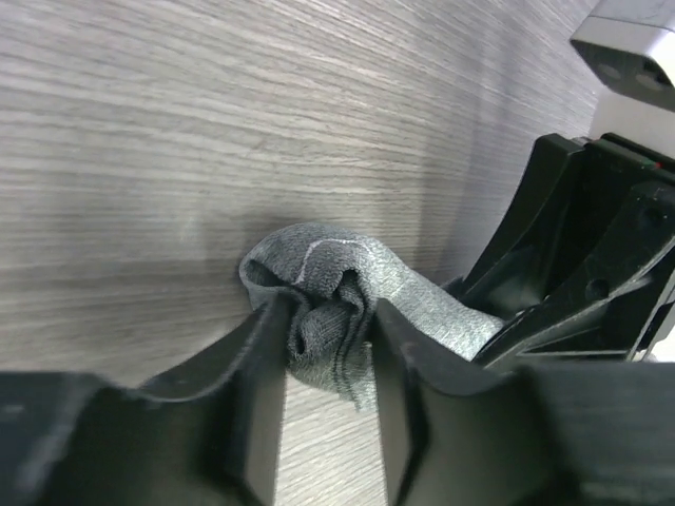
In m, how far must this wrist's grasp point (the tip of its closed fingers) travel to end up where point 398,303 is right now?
0.03

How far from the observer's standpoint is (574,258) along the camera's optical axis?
196 millimetres

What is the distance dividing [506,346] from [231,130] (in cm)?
14.0

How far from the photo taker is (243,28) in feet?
0.45

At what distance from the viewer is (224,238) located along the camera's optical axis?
14.4 cm

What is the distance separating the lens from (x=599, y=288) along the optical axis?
0.16 metres

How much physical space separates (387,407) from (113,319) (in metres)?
0.08

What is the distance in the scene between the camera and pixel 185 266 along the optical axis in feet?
0.45

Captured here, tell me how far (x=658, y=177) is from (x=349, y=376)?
13.8cm

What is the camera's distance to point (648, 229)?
0.15m

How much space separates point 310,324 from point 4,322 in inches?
3.24

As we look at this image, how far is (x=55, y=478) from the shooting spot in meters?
0.03

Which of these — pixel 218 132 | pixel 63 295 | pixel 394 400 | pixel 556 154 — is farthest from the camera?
pixel 556 154

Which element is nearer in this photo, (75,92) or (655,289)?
(75,92)

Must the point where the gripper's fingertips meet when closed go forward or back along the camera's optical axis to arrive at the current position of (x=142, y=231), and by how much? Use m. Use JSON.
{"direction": "back", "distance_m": 0.024}

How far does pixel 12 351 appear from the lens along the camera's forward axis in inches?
4.23

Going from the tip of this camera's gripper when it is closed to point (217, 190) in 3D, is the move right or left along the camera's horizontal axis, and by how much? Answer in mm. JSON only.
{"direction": "left", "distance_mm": 38}

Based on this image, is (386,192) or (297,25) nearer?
(297,25)

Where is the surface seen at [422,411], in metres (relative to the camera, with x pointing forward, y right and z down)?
(0.065, 0.013, 0.025)

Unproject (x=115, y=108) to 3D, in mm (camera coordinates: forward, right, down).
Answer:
(116, -63, -42)

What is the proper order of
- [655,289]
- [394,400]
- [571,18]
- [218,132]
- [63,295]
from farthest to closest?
[571,18] > [655,289] > [218,132] > [63,295] > [394,400]

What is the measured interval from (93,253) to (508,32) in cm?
25.9

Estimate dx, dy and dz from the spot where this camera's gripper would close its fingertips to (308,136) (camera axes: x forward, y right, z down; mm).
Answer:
(13, -8, -65)

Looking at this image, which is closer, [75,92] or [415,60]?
[75,92]

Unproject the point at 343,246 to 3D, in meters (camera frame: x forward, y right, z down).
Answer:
(0.139, 0.002, -0.003)

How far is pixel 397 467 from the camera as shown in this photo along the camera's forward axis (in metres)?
0.09

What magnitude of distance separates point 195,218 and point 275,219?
3.1 centimetres
